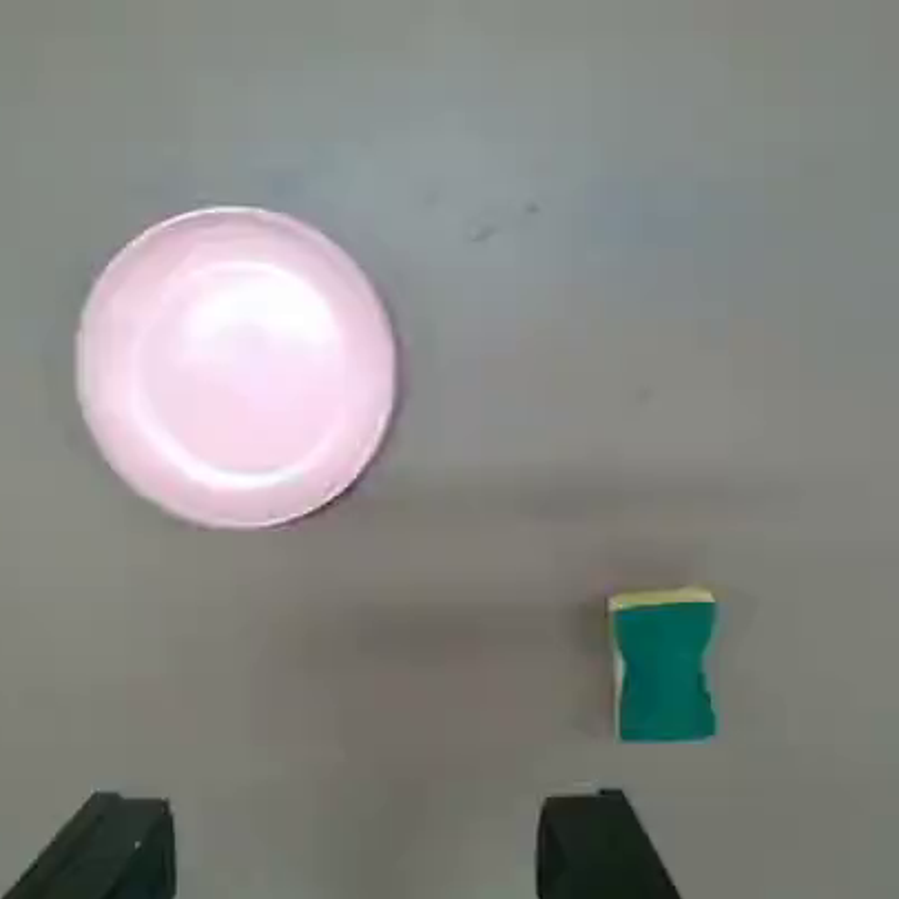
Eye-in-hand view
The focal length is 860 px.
Prompt: Comparing the pink plate at (238, 366) with the sponge, is it an error to call the pink plate at (238, 366) the smaller one?
Options: yes | no
Response: yes

Prompt: Moving the sponge away from the photo's centre by pushing: which side is the pusher on, right or left?
Options: left | right
Response: left

Prompt: If this photo were flipped top to bottom, which half would the sponge appear in, right or left?
Options: right | left
Response: right

